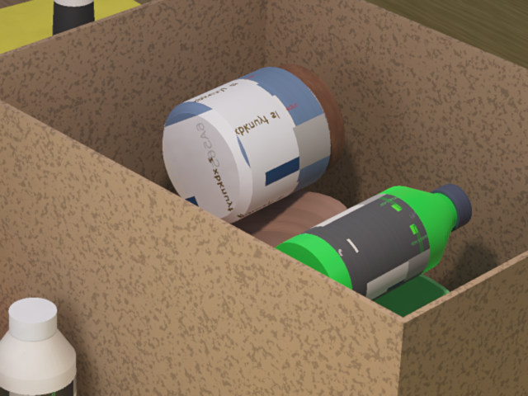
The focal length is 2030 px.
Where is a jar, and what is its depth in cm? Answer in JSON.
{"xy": [253, 140], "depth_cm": 133.6}
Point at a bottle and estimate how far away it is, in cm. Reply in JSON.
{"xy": [383, 238], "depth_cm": 126.4}
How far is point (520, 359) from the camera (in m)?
1.18
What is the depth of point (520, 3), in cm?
406.0
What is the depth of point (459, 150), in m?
1.42
